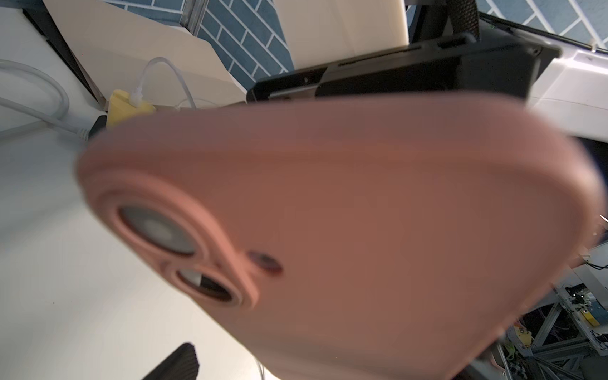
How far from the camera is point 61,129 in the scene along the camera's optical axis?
298 mm

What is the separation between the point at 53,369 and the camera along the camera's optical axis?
0.18 metres

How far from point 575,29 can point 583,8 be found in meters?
0.03

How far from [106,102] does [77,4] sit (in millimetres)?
194

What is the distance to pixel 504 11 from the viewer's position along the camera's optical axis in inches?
18.82

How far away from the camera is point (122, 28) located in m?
0.44

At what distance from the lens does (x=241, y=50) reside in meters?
0.69

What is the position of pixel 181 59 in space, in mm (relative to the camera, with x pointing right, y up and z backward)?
(-245, 242, -511)

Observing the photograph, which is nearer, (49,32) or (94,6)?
(49,32)

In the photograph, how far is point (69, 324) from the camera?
0.20m

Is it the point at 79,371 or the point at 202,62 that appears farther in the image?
the point at 202,62

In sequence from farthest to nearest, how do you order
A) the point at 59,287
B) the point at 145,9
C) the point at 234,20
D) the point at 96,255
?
the point at 234,20 → the point at 145,9 → the point at 96,255 → the point at 59,287

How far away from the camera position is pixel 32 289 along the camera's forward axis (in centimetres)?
20.4

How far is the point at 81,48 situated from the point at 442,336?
505 mm

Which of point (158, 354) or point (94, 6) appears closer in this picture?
point (158, 354)

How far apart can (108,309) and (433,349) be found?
0.28 meters

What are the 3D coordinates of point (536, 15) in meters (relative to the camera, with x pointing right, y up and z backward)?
(0.440, 0.308, -0.465)

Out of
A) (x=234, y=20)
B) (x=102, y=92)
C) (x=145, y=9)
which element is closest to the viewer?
(x=102, y=92)

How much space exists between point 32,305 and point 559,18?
33.06 inches

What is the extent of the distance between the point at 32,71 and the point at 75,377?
335 mm

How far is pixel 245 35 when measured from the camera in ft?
2.20

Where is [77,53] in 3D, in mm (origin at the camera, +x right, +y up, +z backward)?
(-305, 172, -351)

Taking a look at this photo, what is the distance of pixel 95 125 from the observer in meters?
0.29
